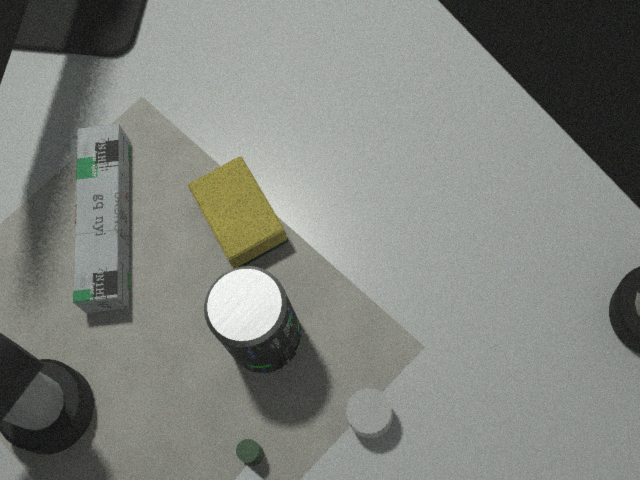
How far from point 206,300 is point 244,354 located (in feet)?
0.20

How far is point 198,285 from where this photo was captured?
2.954 feet

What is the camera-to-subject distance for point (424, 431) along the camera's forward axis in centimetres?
82.2

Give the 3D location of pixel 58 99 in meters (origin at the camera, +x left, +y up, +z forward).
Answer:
(0.298, 0.160, 1.003)

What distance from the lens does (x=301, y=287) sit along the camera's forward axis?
88.7 cm

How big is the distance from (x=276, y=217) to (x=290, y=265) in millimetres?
53

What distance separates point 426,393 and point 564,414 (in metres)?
0.13

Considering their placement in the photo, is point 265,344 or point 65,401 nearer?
point 265,344

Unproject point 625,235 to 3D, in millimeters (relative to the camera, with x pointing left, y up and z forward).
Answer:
(-302, 4, 870)

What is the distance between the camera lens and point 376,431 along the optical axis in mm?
799

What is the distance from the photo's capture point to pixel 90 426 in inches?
33.81

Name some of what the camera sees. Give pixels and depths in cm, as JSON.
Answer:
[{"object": "cylinder", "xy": [249, 452], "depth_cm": 80.6}, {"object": "cap", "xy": [369, 413], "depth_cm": 80.5}]

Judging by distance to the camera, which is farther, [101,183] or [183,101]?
[183,101]

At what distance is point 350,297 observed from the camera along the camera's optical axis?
877mm

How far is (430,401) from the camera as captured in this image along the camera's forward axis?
0.83 meters

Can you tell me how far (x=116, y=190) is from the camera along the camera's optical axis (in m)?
0.91

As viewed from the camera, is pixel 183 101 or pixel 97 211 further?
pixel 183 101

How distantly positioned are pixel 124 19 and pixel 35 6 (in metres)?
0.11
